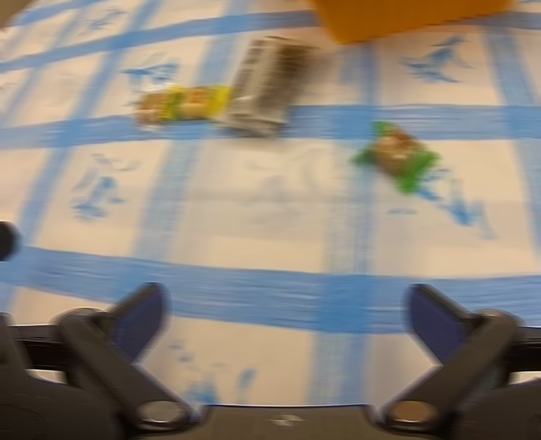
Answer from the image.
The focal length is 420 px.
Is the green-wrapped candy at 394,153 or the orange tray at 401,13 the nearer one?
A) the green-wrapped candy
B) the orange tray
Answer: A)
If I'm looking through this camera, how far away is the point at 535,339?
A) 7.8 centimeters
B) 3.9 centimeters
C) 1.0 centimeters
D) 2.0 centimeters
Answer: A)
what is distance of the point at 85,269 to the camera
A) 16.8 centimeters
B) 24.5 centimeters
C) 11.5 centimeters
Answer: B)
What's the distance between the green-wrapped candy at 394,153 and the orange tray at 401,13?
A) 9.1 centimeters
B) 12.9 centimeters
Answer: B)
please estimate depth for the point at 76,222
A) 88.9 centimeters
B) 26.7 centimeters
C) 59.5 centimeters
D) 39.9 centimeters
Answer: B)
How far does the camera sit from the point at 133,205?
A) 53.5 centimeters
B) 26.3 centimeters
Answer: B)
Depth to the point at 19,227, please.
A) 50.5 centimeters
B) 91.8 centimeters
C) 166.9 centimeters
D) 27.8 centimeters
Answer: D)
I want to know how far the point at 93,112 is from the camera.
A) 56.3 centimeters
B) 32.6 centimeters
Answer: B)
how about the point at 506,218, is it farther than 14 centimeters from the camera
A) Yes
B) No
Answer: A)
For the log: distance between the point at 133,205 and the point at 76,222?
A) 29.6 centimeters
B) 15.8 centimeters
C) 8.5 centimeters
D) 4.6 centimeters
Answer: D)
